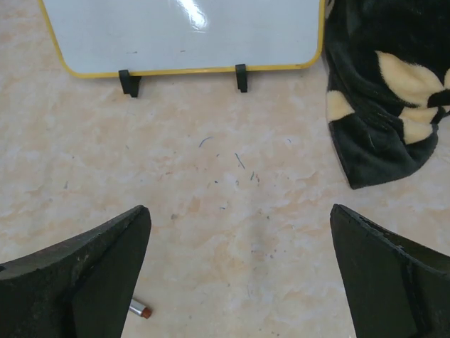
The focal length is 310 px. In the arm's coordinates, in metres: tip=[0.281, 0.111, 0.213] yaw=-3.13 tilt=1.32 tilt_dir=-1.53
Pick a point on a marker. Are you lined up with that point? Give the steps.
Marker: at (138, 309)
Spot straight below the gripper: (267, 269)
Gap right in the image ≈ -0.137 m
Gap up in the image ≈ -0.038 m
Image right, in the arm's axes = (cos(yaw), sin(yaw)) = (cos(-3.13), sin(-3.13)) = (-1.000, -0.012)
Image up, in the arm's axes = (-sin(yaw), cos(yaw)) = (0.012, -1.000)
Move = gap right · image right + gap up · image up = -0.137 · (-1.000, -0.012) + (-0.038) · (0.012, -1.000) = (0.137, 0.040) m
Target = tip + move = (0.281, 0.111) + (0.137, 0.040) = (0.418, 0.151) m
Length of the move = √(0.137² + 0.040²) = 0.143 m
Lined up (within 0.02 m)? 0.143 ≥ 0.02, so no
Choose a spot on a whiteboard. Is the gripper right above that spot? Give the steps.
Whiteboard: at (142, 35)
Spot straight below the gripper: (267, 269)
Gap right in the image ≈ -0.145 m
Gap up in the image ≈ 0.277 m
Image right, in the arm's axes = (cos(yaw), sin(yaw)) = (cos(-3.13), sin(-3.13)) = (-1.000, -0.012)
Image up, in the arm's axes = (-sin(yaw), cos(yaw)) = (0.012, -1.000)
Move = gap right · image right + gap up · image up = -0.145 · (-1.000, -0.012) + 0.277 · (0.012, -1.000) = (0.148, -0.275) m
Target = tip + move = (0.281, 0.111) + (0.148, -0.275) = (0.429, -0.164) m
Length of the move = √(0.148² + (-0.275)²) = 0.312 m
Lined up (within 0.02 m)? 0.312 ≥ 0.02, so no
